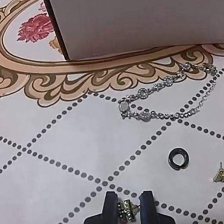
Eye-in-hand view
In this image, the depth of the small gold earring @ (127, 212) is roughly 4.6 inches.
The distance from the camera to the patterned table @ (0, 166) comes out to 5.4 inches.
Along the optical axis, the spot at pixel (102, 50) is offset behind the spot at pixel (46, 218) by 2.0 inches.
In the comparison between the spot at pixel (82, 76) and the spot at pixel (195, 119), the closer to the camera is the spot at pixel (195, 119).
Relative to the camera, the spot at pixel (30, 151) sits at a depth of 5.5 inches.
